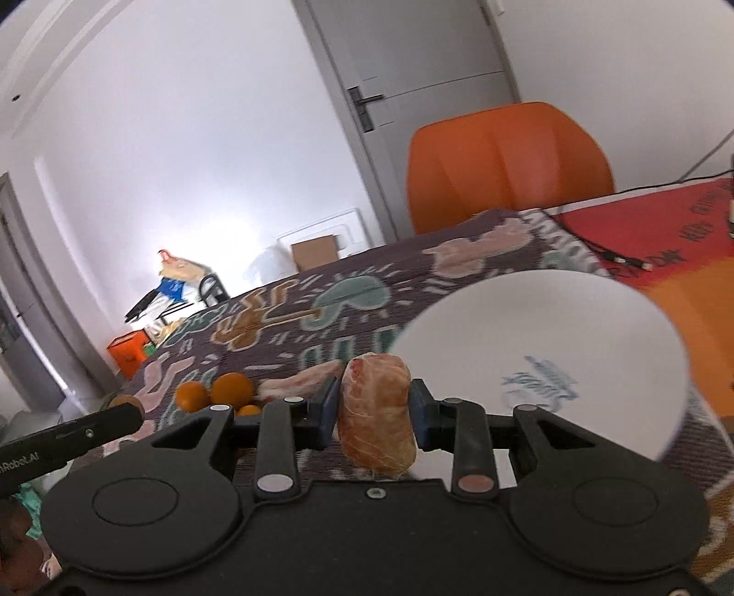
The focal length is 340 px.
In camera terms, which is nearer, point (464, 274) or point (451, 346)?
point (451, 346)

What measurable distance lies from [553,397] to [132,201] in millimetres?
2275

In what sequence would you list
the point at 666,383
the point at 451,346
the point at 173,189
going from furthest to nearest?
the point at 173,189 > the point at 451,346 > the point at 666,383

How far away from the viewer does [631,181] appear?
79.2 centimetres

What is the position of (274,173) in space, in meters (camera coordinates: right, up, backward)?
(-0.520, 0.656, -1.595)

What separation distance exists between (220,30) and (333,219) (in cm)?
123.4

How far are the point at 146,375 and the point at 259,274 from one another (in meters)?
1.263

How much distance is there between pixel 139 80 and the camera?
1.272m

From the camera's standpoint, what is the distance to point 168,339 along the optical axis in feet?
1.748

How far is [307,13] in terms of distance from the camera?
3.825ft

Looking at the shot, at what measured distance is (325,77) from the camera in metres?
1.347

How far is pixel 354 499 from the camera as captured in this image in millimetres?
54

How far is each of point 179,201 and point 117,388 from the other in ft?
5.677

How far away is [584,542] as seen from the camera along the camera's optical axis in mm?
36

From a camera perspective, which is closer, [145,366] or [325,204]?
[145,366]

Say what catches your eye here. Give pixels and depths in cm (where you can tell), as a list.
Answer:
- white plate (574, 321): 23.0 cm
- black cable (597, 250)
- peeled citrus segment (377, 415): 11.5 cm
- red mat (665, 220): 32.9 cm

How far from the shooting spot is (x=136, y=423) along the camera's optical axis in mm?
142

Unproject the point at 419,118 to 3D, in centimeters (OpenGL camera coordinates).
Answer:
(20.2, 87.3, -144.7)
